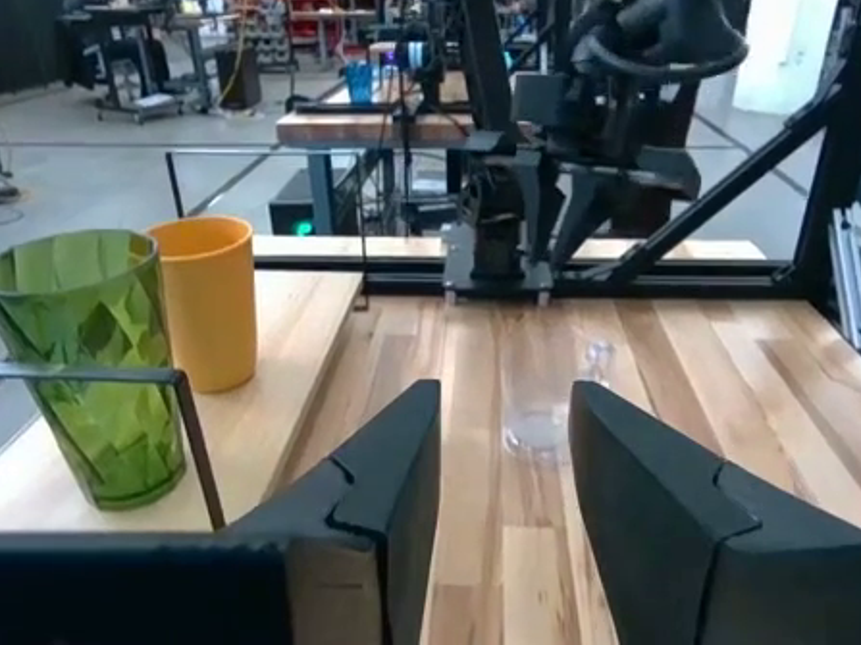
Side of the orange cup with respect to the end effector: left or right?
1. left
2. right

1.

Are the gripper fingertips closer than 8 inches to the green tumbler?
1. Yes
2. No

2.

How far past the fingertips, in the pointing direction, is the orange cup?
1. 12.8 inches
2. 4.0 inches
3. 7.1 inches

1.

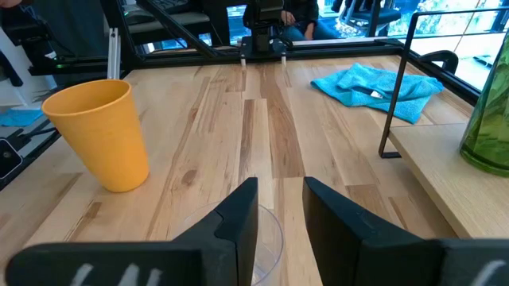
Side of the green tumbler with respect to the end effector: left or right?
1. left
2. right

2.

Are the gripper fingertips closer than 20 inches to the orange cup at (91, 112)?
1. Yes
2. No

1.

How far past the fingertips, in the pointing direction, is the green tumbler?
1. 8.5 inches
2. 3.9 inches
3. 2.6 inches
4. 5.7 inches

4.

